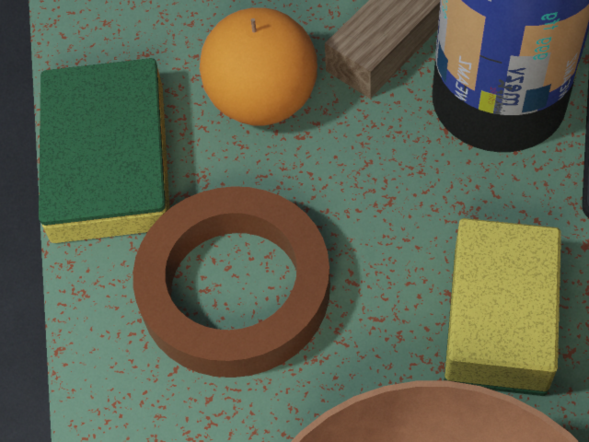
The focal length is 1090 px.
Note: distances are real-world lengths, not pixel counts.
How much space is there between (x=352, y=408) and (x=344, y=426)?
0.015m

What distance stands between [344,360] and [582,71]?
260 mm

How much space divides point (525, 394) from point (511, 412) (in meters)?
0.083

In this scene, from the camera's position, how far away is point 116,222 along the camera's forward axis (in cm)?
65.4

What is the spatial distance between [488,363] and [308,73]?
21.3cm

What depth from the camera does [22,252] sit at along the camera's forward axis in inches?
54.17

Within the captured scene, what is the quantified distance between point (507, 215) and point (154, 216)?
8.45 inches

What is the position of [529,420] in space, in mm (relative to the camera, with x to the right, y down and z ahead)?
(113, 96, 521)

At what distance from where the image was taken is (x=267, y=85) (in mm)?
655

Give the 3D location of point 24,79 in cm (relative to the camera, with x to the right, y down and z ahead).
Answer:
(-37.4, -19.6, 151.7)

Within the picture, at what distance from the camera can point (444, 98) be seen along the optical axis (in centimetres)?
67.8

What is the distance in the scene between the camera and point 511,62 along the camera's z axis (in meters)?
0.610

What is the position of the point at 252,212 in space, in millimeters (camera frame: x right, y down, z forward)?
(-25, -5, 645)

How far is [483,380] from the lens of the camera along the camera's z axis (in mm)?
595

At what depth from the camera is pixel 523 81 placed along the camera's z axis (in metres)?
0.624

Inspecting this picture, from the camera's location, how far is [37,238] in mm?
1385

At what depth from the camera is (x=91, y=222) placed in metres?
0.652
